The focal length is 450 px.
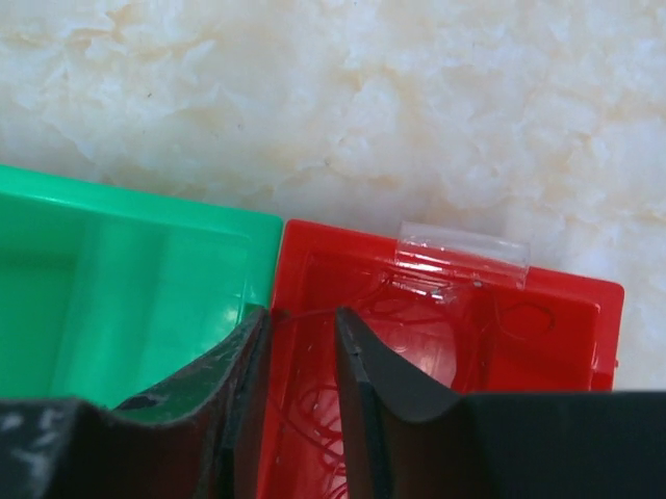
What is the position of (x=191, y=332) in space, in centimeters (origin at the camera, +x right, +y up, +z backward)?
(-7.3, -4.3, -22.8)

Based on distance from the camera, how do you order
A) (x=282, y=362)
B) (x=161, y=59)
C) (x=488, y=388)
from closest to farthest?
(x=282, y=362), (x=488, y=388), (x=161, y=59)

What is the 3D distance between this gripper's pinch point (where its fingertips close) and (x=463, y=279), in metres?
0.056

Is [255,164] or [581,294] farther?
[255,164]

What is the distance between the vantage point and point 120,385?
0.225 meters

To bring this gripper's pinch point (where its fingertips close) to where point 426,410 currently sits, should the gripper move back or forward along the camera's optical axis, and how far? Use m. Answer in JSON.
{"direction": "back", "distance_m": 0.080}

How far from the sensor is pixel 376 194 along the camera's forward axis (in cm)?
23.6

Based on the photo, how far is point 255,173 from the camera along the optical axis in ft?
0.775

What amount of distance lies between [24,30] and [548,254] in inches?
12.08

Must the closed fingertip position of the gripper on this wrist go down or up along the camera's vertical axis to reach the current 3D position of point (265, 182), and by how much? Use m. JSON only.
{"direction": "up", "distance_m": 0.057}

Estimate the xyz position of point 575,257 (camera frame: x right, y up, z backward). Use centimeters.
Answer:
(12.5, -0.4, -23.6)

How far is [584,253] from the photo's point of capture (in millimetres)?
236

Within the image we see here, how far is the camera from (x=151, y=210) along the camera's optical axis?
155 mm

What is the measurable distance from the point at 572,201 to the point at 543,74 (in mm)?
69

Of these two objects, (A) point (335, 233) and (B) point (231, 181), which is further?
(B) point (231, 181)

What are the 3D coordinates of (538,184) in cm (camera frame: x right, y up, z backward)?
(10.7, 3.4, -23.8)

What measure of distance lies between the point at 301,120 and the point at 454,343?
0.140 meters

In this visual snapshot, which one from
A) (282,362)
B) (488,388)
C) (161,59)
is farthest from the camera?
(161,59)

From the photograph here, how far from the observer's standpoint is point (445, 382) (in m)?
0.229

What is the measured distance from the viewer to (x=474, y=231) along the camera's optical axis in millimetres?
236

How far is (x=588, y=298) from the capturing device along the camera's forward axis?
15.6 cm

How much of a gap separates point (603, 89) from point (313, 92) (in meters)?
0.153

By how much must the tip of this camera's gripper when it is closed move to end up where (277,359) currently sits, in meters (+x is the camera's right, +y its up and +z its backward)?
(-0.010, -0.016, -0.005)

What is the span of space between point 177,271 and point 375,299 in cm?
10.3

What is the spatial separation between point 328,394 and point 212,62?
185 millimetres

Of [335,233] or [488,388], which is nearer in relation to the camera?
[335,233]

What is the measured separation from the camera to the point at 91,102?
0.778 feet
